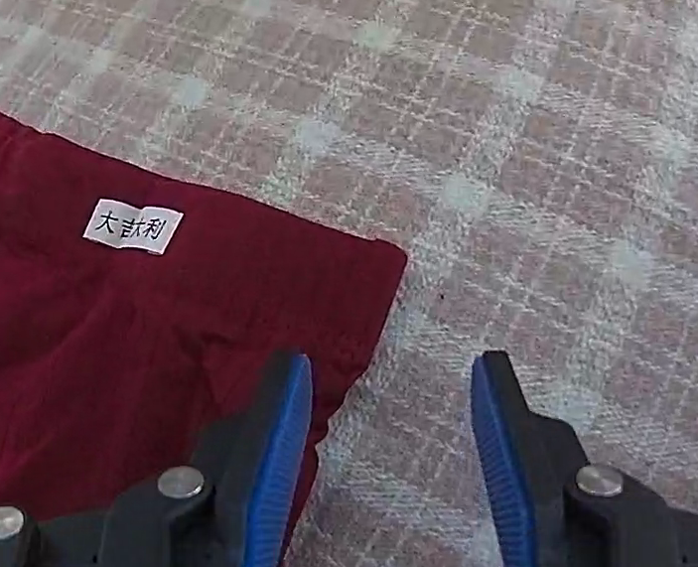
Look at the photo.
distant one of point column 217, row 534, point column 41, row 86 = Point column 41, row 86
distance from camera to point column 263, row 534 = 0.079m
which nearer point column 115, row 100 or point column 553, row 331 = Point column 553, row 331
